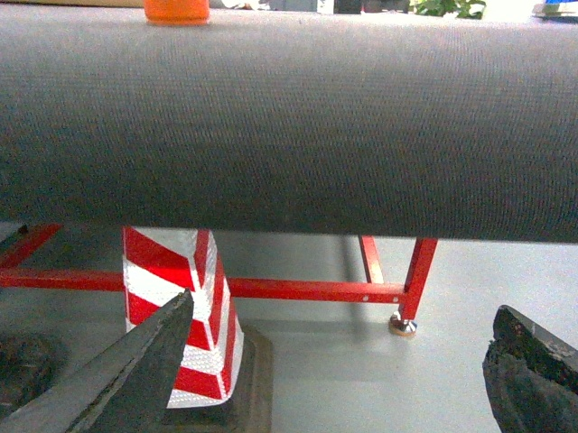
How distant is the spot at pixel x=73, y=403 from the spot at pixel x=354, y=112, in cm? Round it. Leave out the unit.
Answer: 12
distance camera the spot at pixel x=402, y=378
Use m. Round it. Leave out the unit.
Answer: 0.89
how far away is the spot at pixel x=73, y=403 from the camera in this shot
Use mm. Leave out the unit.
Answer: 63
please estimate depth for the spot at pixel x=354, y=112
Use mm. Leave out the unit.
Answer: 136
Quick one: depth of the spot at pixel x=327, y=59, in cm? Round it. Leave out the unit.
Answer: 15
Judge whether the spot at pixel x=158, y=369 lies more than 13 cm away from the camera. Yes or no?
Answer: No
